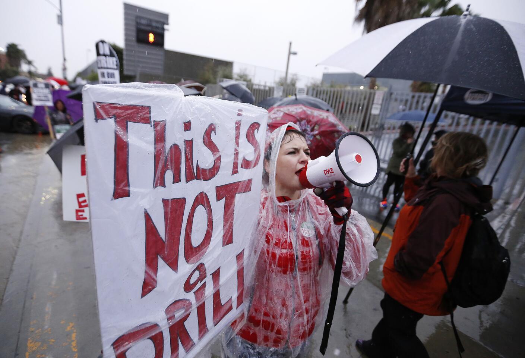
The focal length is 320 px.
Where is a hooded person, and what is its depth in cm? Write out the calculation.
Position in the image: (294, 255)
Opposite edges: (275, 357), (302, 133)
Size in pixels = √((302 − 275)² + (357 − 133)²) = 226 px
Real size ≈ 90.2 cm
Depth = focal length × real size / size in pixels = 320 × 90.2 / 226 = 127.7 cm
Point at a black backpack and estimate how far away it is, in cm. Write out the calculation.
Position in the image: (478, 270)
Opposite edges: (459, 354), (490, 224)
Size in pixels = √((490 − 459)² + (354 − 224)²) = 134 px
Real size ≈ 59.7 cm
Depth = focal length × real size / size in pixels = 320 × 59.7 / 134 = 142.6 cm
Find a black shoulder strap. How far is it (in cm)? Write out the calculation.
Position in the image: (335, 286)
Opposite edges: (322, 354), (348, 210)
Size in pixels = √((348 − 322)² + (354 − 210)²) = 146 px
Real size ≈ 53.0 cm
Depth = focal length × real size / size in pixels = 320 × 53.0 / 146 = 116.2 cm
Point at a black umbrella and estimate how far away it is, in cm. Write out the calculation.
Position in the image: (305, 102)
Opposite edges: (275, 103), (333, 108)
Size in pixels = √((333 − 275)² + (108 − 103)²) = 58 px
Real size ≈ 68.3 cm
Depth = focal length × real size / size in pixels = 320 × 68.3 / 58 = 376.8 cm
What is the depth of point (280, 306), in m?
1.242
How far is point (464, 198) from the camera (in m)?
1.382
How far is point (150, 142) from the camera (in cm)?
84.3
